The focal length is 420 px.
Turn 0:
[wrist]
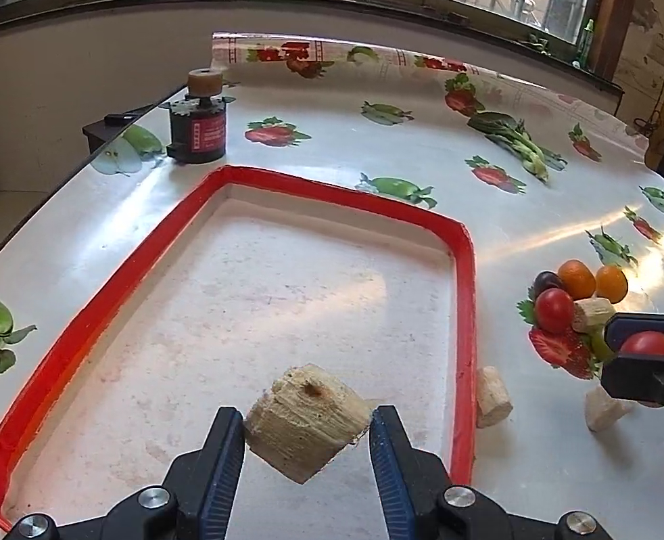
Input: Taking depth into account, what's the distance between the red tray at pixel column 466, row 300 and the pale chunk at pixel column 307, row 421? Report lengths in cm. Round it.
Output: 18
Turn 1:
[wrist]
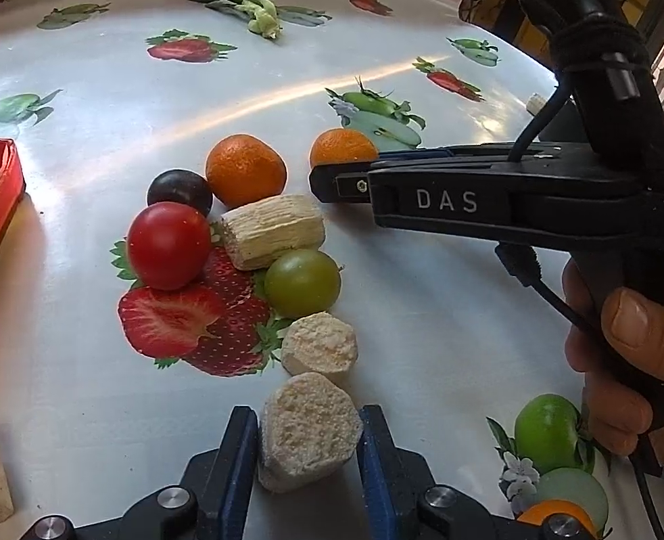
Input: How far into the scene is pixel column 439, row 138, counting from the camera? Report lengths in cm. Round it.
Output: 30
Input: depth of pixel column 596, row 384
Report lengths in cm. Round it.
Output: 14
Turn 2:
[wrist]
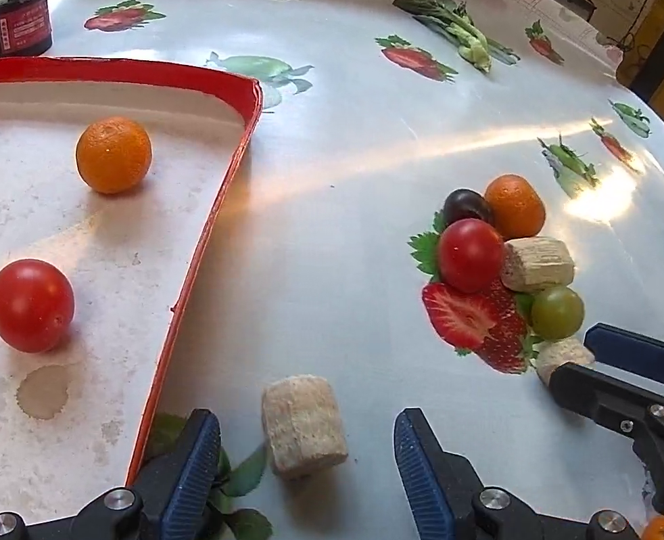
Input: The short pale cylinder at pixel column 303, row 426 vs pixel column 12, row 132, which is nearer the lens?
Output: short pale cylinder at pixel column 303, row 426
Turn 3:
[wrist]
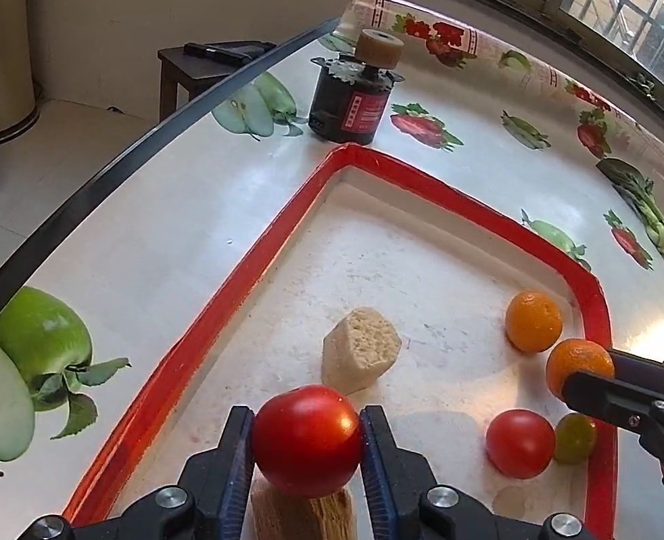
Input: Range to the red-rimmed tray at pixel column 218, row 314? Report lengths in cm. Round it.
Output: 16
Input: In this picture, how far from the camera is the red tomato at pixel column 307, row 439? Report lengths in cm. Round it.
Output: 10
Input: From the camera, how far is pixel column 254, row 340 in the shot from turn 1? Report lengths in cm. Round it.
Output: 15
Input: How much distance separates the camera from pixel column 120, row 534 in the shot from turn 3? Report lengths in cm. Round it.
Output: 6
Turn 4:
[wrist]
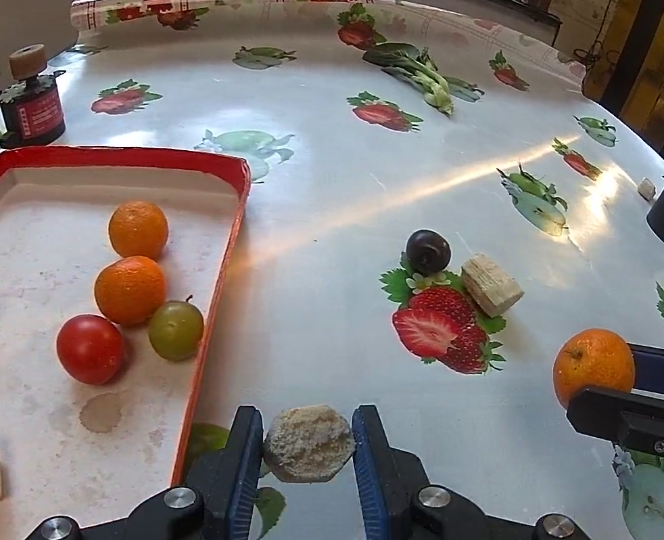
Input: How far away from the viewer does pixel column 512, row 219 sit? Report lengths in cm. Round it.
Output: 32
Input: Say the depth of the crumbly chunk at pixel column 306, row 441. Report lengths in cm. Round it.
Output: 11
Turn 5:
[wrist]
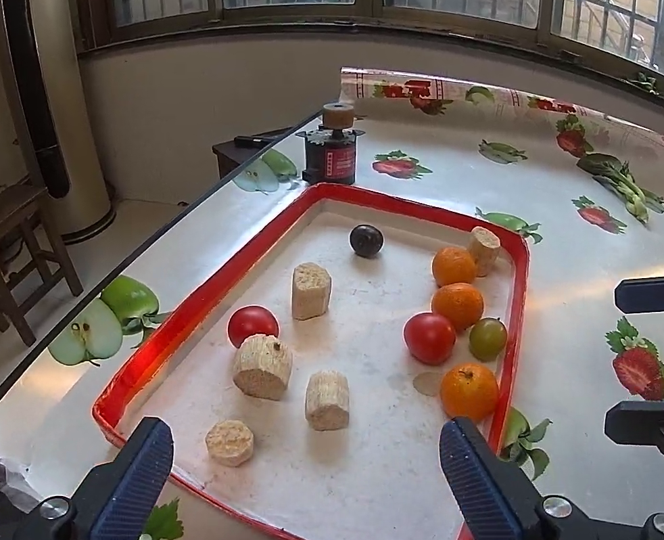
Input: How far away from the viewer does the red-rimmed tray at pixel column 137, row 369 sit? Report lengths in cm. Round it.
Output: 22
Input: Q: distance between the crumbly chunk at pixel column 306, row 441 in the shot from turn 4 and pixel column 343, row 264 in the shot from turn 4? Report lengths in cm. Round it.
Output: 15
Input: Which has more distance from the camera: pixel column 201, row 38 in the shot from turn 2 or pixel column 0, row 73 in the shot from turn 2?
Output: pixel column 201, row 38 in the shot from turn 2
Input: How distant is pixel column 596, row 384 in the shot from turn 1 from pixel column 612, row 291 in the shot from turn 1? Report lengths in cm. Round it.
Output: 6
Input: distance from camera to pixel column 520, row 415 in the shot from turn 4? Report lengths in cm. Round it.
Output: 20
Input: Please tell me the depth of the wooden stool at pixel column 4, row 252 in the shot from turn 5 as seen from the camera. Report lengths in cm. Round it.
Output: 154
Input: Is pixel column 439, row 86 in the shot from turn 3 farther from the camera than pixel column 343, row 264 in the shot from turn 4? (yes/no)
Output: Yes.
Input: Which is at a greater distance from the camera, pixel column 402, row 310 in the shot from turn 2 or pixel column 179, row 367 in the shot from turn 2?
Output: pixel column 402, row 310 in the shot from turn 2
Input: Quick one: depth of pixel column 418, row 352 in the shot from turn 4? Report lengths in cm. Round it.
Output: 22
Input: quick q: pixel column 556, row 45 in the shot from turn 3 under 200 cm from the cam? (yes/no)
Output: Yes.
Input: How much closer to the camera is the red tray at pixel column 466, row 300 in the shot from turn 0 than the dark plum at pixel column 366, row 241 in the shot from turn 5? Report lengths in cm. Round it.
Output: 8
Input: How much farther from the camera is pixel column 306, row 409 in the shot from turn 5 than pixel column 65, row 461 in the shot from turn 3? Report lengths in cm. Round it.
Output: 9
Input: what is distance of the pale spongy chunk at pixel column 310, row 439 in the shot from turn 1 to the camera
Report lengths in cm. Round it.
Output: 10
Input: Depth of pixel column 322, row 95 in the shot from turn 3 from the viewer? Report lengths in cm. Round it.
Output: 30
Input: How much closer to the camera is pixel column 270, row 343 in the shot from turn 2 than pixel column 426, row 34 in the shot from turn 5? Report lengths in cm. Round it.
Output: 108
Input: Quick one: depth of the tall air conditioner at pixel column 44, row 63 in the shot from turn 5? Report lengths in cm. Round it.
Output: 128
